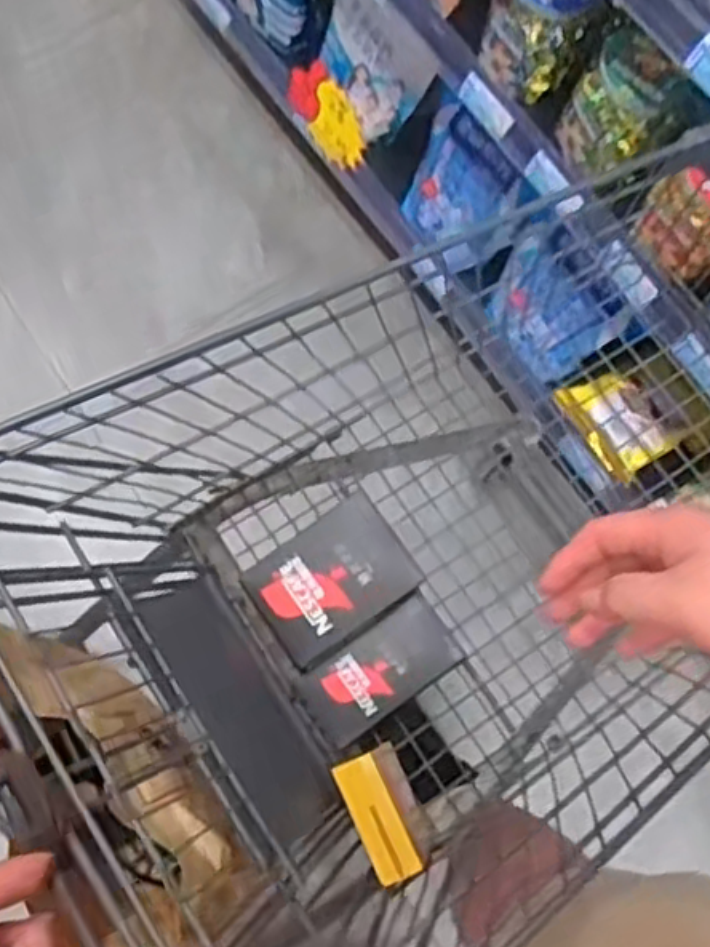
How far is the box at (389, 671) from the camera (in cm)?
96.6
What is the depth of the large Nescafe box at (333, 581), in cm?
96.5
